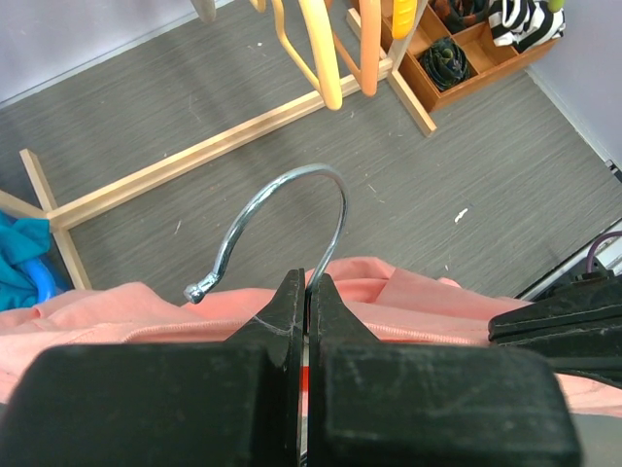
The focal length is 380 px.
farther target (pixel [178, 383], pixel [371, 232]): pixel [371, 232]
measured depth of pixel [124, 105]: 62.9 centimeters
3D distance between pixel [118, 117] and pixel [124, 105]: 2.4 centimeters
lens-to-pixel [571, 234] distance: 62.3 centimeters
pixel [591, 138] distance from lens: 67.4 centimeters
